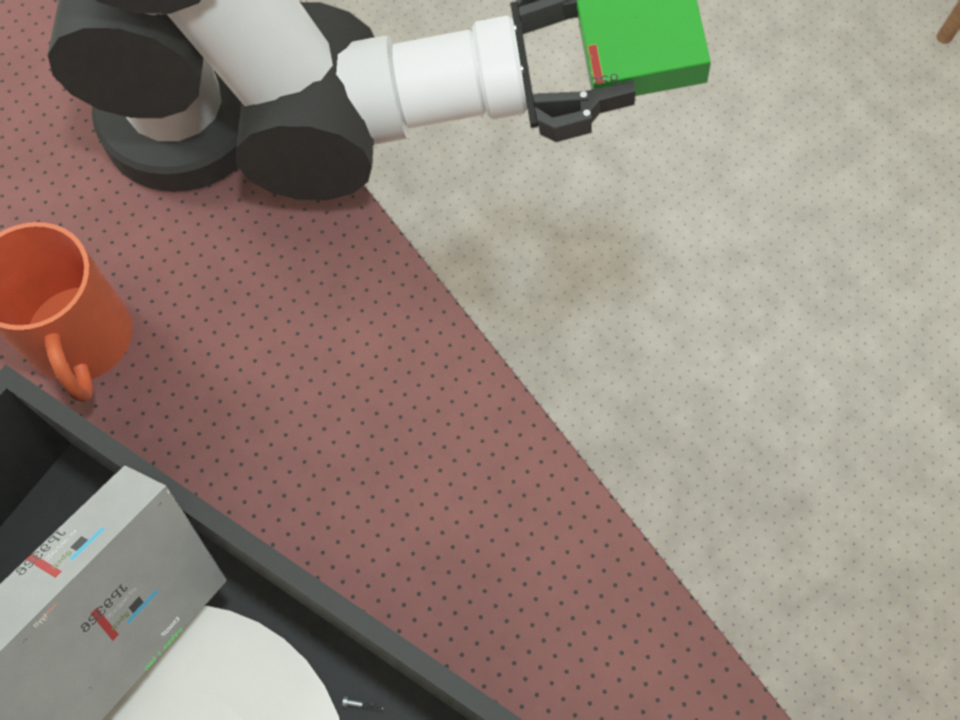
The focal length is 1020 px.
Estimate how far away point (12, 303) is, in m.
0.760
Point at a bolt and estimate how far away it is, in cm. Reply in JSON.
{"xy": [360, 704], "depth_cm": 68.6}
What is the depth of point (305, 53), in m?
0.719
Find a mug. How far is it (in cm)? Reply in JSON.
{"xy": [44, 291], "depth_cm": 78.9}
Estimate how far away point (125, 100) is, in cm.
74.3
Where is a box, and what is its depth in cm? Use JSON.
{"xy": [644, 43], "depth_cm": 74.6}
